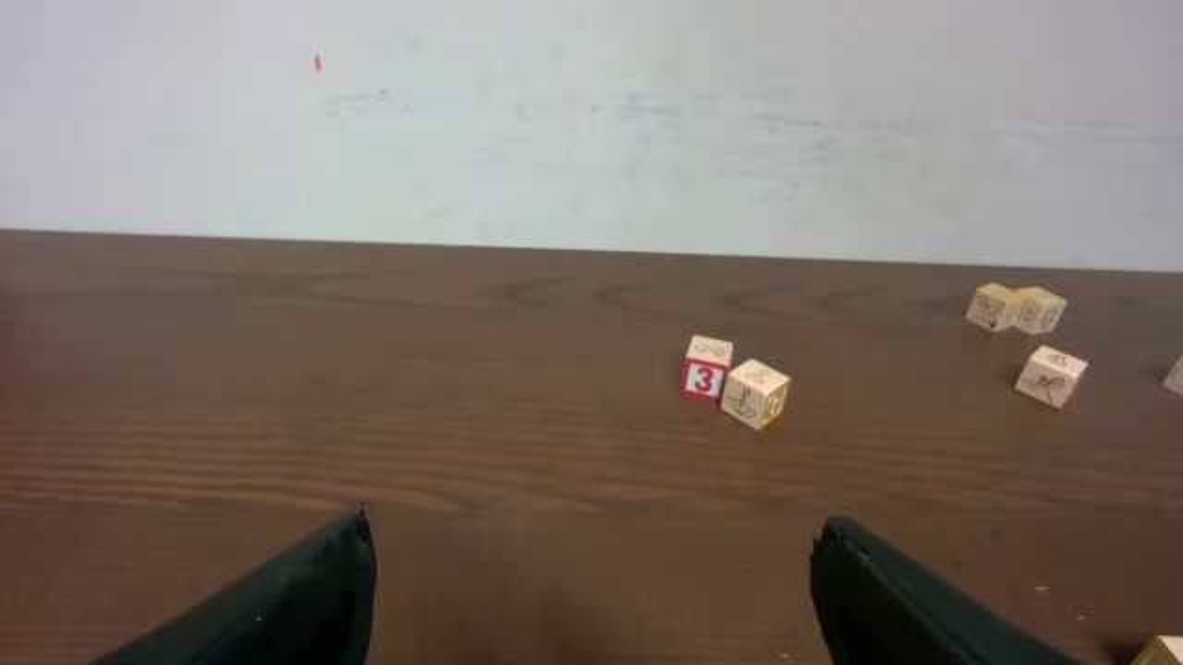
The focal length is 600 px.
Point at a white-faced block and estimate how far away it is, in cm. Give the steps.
Location: (758, 385)
Opposite edges: (728, 381), (783, 408)
Size in pixels = sqrt((783 - 728)**2 + (408 - 381)**2) = 61 px
Actual size ~ 4.1 cm
Depth = focal length * actual size / size in pixels = 600 * 4.1 / 61 = 40.3 cm
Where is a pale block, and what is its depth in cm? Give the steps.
Location: (991, 313)
Opposite edges: (973, 298), (1015, 316)
Size in pixels = sqrt((1015 - 973)**2 + (316 - 298)**2) = 46 px
Actual size ~ 3.8 cm
Depth = focal length * actual size / size in pixels = 600 * 3.8 / 46 = 49.6 cm
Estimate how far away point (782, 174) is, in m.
0.587
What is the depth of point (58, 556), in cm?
27.7
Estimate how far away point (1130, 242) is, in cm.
64.3
